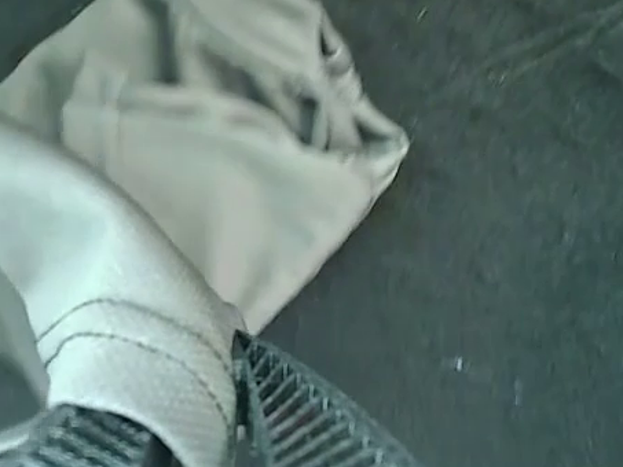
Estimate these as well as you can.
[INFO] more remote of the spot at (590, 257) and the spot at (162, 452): The spot at (590, 257).
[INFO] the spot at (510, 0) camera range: 23.8 centimeters.
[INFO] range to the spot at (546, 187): 24.0 centimeters.
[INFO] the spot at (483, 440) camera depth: 24.8 centimeters.
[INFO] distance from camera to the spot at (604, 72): 23.6 centimeters.
